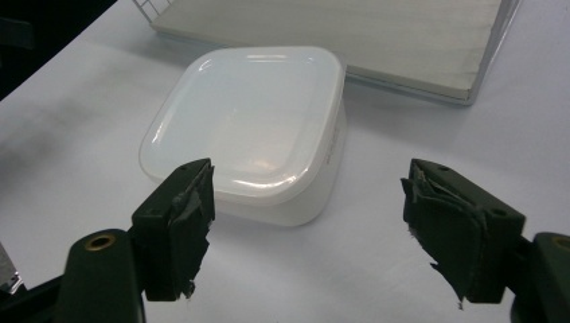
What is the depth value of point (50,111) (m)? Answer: 0.379 m
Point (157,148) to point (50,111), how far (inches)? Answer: 11.8 in
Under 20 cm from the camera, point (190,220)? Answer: yes
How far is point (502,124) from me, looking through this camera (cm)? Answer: 19.5 cm
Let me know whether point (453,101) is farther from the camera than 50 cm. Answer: no
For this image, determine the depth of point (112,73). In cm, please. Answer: 38.2 cm
